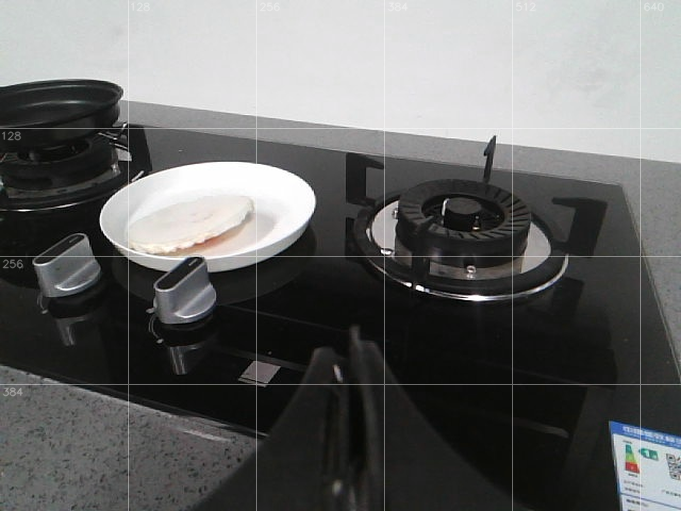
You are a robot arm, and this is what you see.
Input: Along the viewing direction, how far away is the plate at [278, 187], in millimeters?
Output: 515
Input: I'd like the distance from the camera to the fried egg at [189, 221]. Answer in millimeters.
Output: 431
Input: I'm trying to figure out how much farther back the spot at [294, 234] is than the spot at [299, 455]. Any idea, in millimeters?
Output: 357
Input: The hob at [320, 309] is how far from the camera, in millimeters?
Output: 376
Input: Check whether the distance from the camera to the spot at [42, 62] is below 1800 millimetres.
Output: yes
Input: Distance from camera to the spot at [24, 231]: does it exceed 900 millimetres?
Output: no
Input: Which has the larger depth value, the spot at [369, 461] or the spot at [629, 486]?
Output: spot at [629, 486]
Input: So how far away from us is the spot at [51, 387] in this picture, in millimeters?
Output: 316
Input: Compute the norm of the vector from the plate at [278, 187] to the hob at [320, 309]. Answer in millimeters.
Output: 179
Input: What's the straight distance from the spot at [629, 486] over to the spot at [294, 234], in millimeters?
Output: 278
